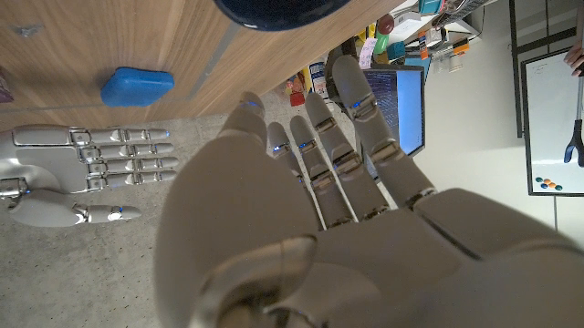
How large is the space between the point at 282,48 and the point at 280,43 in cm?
2.1

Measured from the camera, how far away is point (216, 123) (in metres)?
0.830

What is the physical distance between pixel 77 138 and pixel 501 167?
2343mm

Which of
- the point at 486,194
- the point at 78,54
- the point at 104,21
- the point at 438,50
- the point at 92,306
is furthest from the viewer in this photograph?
the point at 486,194

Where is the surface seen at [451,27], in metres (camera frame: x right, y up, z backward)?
(0.806, 0.686, -1.031)

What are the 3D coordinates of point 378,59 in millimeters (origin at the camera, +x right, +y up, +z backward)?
(451, 557, -1070)

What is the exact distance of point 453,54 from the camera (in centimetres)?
145.5

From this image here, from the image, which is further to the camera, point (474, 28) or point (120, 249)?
point (474, 28)

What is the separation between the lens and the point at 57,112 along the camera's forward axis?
41.7 centimetres

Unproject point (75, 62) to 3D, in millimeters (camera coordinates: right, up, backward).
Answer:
(-299, 141, -278)

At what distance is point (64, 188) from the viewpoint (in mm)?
274

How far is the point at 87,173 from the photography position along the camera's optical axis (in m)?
0.288

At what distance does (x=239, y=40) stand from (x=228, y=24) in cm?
4.9

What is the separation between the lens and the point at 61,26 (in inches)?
8.48

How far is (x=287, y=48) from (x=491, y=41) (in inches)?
74.10

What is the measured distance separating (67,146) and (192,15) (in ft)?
0.766

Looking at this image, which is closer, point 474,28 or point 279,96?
point 279,96

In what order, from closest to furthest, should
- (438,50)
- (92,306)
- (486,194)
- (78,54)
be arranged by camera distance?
(78,54) → (92,306) → (438,50) → (486,194)

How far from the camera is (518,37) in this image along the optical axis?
1264mm

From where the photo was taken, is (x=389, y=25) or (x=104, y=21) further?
(x=389, y=25)

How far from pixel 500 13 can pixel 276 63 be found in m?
1.890

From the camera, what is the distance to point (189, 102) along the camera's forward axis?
580 millimetres

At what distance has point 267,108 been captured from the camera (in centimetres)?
96.9
